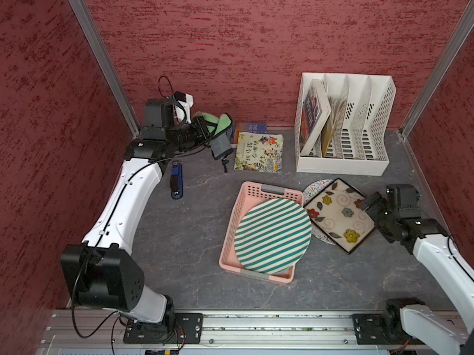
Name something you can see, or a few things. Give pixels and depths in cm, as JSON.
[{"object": "white spined book", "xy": [317, 110], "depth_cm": 95.5}, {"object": "white file organiser", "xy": [343, 123], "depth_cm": 105.3}, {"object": "yellow cover comic book", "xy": [333, 125], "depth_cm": 92.0}, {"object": "floral cover book", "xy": [256, 152], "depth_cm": 112.9}]
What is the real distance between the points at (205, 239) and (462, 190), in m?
0.857
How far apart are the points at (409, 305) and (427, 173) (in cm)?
63.5
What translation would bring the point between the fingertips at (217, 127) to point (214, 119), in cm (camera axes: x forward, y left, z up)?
-0.7, 0.8, 2.0
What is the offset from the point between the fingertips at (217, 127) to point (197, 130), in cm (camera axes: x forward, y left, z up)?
-9.4, 3.5, -1.9
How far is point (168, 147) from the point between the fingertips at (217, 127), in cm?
22.3
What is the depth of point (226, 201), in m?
1.008
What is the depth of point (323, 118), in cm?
97.2
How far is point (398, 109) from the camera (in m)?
1.188
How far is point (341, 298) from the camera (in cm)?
81.1
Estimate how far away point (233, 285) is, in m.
0.828
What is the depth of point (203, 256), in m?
0.880
